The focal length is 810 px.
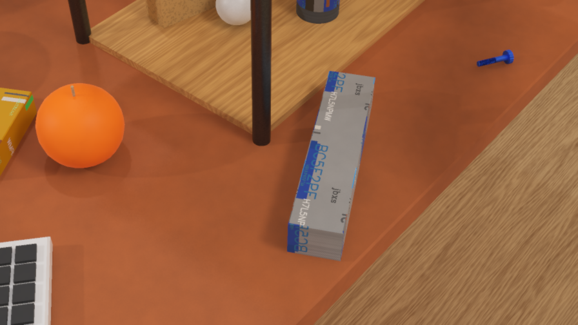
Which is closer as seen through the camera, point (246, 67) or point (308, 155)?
point (308, 155)

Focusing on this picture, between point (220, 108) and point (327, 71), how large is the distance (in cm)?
11.8

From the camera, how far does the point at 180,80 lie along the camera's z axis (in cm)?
79.7

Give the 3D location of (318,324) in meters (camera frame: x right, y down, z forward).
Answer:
(0.053, 0.290, 1.458)

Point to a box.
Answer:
[331, 167]

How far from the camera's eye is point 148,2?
855 millimetres

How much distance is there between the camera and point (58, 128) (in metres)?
0.674

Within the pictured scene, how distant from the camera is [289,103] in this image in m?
0.777

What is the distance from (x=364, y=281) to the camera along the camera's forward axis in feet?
5.007

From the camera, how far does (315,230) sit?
0.635 meters

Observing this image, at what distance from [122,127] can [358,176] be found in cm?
21.1

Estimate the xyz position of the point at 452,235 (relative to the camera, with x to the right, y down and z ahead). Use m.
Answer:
(0.323, 0.143, 1.609)

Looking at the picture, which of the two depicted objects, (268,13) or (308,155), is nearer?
(268,13)

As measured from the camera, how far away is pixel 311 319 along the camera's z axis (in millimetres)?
638

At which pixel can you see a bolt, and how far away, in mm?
[504, 58], 831 mm

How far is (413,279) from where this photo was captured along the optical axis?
1.532 meters

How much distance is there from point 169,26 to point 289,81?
154 mm

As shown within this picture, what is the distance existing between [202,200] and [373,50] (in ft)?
0.877
